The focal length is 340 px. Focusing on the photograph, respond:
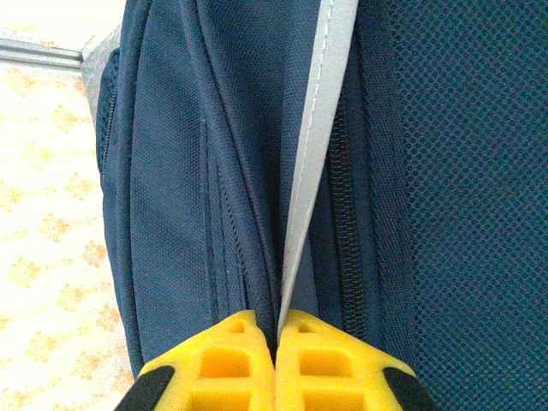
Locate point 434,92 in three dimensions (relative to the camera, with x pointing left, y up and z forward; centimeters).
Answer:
(-4.8, 3.4, 10.3)

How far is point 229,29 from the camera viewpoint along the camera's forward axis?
0.321 feet

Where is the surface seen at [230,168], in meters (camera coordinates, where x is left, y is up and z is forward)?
(0.012, 0.009, 0.088)

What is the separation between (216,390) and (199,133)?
3.40 inches

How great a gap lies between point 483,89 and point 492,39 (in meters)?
0.014

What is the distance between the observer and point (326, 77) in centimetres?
7.5

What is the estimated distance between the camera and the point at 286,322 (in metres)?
0.083

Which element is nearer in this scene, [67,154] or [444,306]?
[444,306]

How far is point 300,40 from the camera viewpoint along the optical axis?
3.59 inches

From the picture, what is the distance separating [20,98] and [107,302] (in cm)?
43.6

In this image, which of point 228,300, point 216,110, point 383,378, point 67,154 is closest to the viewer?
point 383,378

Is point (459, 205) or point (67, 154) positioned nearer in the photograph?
point (459, 205)

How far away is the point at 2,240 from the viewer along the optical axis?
58.6 centimetres

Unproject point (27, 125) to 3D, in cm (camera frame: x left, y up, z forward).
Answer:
(47.7, 14.8, 63.3)

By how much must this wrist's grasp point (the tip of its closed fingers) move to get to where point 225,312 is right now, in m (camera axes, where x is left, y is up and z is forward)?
(0.019, -0.004, 0.025)

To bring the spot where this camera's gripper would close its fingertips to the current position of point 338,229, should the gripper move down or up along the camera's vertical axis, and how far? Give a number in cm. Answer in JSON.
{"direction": "up", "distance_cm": 2.7}

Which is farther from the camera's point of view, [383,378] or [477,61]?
[477,61]

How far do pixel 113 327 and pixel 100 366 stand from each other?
0.248 ft

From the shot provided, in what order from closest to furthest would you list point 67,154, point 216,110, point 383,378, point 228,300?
1. point 383,378
2. point 216,110
3. point 228,300
4. point 67,154

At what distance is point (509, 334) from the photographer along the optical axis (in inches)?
4.32

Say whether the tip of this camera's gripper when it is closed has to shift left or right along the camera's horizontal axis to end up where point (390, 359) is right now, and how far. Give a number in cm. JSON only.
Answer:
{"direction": "right", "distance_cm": 2.2}

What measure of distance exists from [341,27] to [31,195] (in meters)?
0.732

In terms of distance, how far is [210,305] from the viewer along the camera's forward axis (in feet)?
0.402

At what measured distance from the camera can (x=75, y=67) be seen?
0.691m

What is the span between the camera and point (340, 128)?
10.6 cm

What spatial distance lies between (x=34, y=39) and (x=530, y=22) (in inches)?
30.43

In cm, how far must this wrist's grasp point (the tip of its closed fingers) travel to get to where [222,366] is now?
2.5
